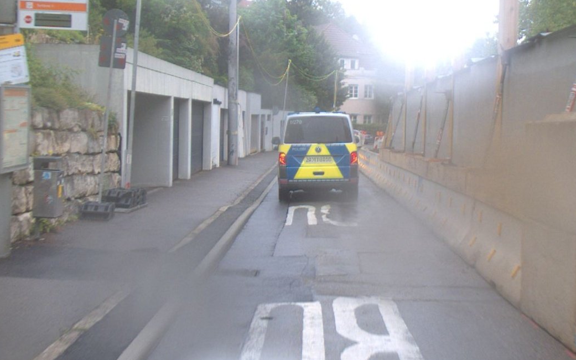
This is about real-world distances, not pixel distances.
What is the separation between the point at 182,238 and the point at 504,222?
14.2 feet

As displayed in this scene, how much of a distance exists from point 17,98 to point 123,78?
24.8 ft

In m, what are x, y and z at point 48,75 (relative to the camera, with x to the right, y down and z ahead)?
(-3.97, -1.66, 15.02)

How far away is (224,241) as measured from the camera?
11390 mm

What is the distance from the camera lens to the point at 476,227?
11.2 metres

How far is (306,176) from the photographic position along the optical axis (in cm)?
1943

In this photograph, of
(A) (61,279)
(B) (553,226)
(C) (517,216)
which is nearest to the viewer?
(B) (553,226)

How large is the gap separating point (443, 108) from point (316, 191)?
5.08 m

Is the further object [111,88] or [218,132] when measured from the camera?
[218,132]

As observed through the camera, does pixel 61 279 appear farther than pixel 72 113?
No

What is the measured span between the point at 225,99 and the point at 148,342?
3176cm

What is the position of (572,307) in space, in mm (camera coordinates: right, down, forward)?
(2107, 897, 6554)

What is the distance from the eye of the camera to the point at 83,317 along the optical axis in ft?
22.0

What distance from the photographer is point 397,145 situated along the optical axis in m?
24.0

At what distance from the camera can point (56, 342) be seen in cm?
595

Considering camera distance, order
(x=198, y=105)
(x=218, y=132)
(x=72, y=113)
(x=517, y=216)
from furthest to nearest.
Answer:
(x=218, y=132) → (x=198, y=105) → (x=72, y=113) → (x=517, y=216)

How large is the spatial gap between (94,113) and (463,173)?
6.69 metres

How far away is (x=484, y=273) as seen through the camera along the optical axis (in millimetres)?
9569

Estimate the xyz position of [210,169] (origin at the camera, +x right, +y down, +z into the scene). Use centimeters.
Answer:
(-260, -34, 3032)

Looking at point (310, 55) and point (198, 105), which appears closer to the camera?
point (198, 105)

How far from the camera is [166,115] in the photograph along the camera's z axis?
22.8m

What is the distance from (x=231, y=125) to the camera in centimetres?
3763

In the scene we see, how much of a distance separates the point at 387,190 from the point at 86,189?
8.92 m
